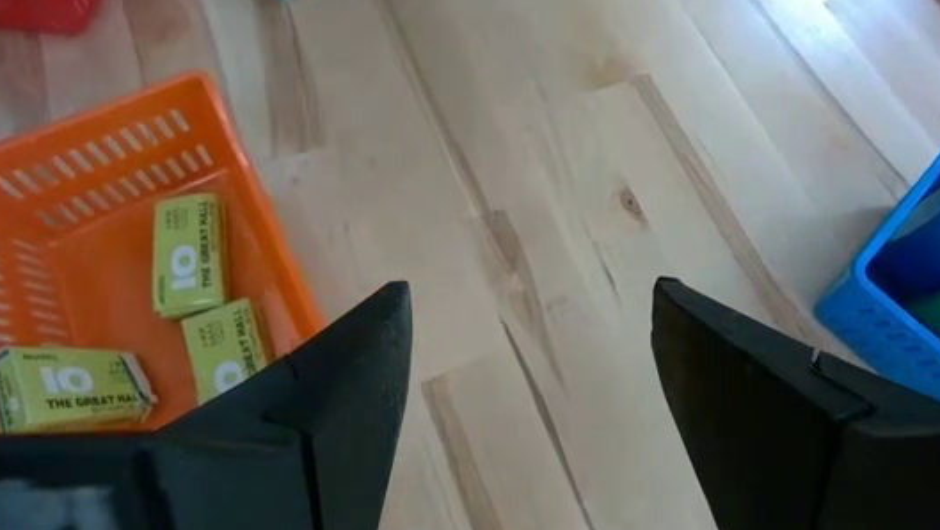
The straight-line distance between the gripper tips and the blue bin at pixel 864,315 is 7.7 inches.
